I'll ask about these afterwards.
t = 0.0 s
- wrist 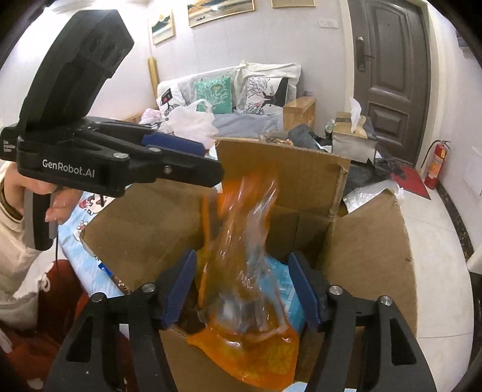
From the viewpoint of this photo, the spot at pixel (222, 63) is 150.3 cm away.
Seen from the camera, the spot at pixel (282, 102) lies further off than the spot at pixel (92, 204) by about 90.4 cm.
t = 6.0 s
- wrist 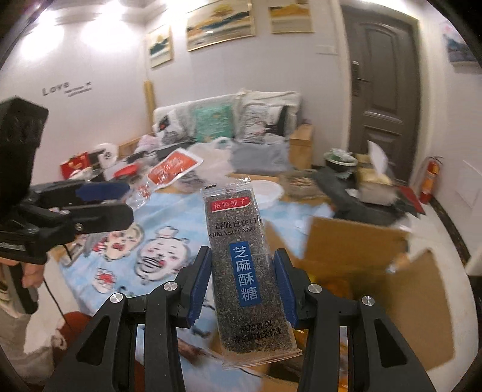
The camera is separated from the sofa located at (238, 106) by 158.1 cm.
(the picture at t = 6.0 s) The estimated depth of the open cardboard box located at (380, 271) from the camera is 18.1 cm.
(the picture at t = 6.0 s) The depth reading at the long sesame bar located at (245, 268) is 11.1 cm.
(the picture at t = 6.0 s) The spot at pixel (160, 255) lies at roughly 40.1 cm from the camera.
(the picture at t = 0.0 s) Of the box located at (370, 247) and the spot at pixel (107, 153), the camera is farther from the box located at (370, 247).
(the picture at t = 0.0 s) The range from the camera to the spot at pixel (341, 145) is 32.5 cm.
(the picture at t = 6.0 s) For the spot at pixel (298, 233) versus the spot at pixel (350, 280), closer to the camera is the spot at pixel (350, 280).
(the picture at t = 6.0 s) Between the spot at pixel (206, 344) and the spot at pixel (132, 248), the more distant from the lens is the spot at pixel (132, 248).
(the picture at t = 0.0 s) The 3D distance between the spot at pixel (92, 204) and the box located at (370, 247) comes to 65.4 cm.
